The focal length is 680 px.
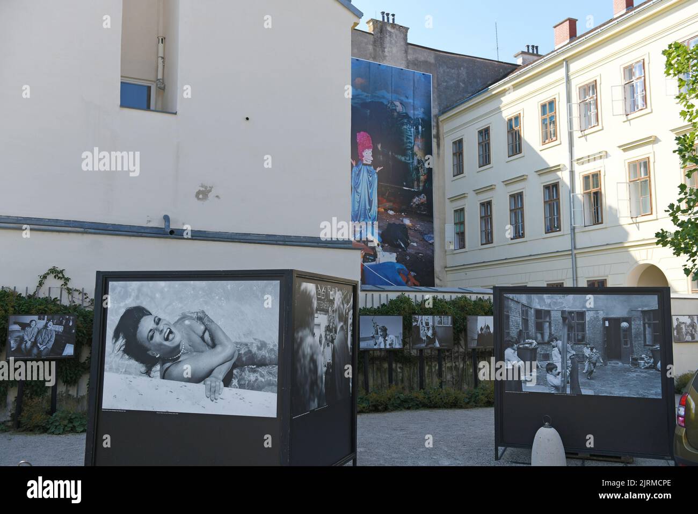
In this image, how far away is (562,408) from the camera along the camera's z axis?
9.27m

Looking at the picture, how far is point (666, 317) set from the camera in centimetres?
914

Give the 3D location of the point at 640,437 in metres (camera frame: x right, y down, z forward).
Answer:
(3.84, 2.38, 8.98)

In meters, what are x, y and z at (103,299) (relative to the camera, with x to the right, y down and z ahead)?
(-2.73, 0.47, 7.57)

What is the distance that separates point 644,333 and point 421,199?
27238mm

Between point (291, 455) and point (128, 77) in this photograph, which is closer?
point (291, 455)

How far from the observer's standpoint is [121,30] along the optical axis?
1527cm

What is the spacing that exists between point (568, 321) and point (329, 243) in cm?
850

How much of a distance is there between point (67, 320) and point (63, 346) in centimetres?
49

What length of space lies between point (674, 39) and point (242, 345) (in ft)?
78.6

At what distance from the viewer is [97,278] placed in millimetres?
7617

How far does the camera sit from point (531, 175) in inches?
1259

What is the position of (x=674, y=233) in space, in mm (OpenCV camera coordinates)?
(5385, -395, 11258)

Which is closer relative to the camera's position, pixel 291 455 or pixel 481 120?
pixel 291 455

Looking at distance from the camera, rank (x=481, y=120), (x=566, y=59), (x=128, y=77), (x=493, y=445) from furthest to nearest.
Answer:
(x=481, y=120) → (x=566, y=59) → (x=128, y=77) → (x=493, y=445)

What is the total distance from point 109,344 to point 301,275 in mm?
2312

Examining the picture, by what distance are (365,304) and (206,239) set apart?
13.4ft

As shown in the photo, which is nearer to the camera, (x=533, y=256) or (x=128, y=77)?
(x=128, y=77)

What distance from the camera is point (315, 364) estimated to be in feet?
24.7

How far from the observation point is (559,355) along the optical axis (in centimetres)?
939

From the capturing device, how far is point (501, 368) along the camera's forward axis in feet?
31.4

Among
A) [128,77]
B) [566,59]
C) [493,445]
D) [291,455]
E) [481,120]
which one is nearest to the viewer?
[291,455]

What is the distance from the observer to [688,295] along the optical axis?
22000mm
